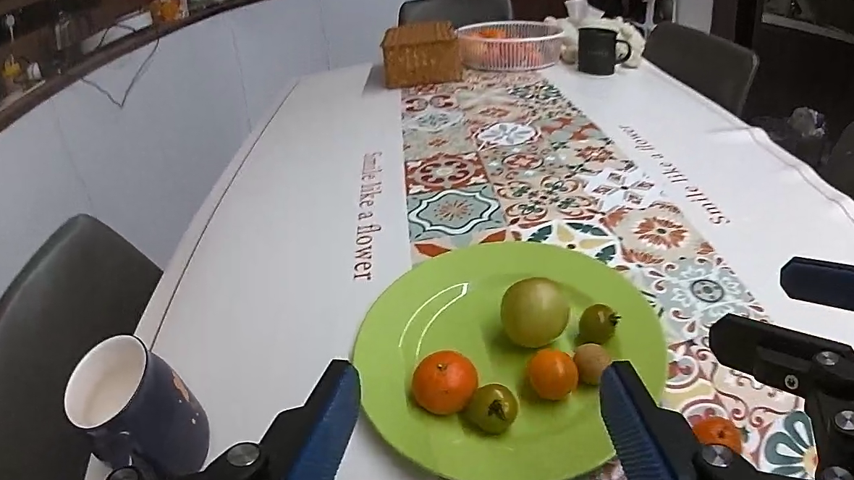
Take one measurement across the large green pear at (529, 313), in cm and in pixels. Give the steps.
Physical size ≈ 4.9 cm
Edge pixels: (500, 313), (570, 313)
Apparent size = 570 − 500 = 70 px
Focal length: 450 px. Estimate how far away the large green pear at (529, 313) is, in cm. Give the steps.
Depth = focal length × physical size / apparent size = 450 × 4.9 / 70 = 31.5 cm
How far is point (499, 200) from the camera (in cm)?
49.0
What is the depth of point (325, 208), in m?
0.50
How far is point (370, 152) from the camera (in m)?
0.61
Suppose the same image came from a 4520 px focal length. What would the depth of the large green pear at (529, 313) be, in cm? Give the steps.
Depth = focal length × physical size / apparent size = 4520 × 4.9 / 70 = 316.4 cm
